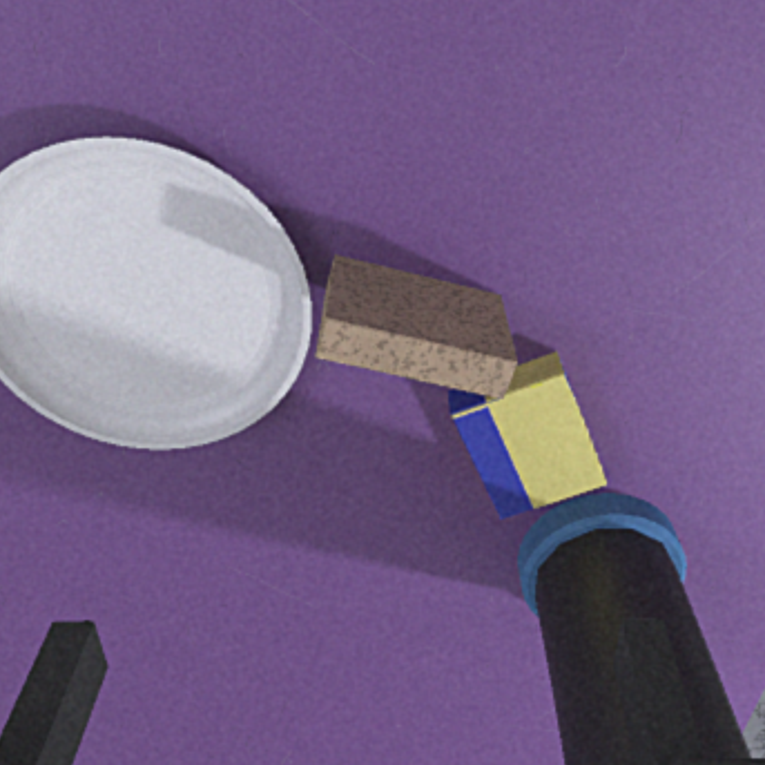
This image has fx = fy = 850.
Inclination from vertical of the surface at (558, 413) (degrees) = 90
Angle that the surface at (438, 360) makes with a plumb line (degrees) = 90
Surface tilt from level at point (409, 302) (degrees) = 90
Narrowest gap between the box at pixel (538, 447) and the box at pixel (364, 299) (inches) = 1
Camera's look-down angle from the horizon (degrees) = 58
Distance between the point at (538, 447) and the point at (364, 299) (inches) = 5
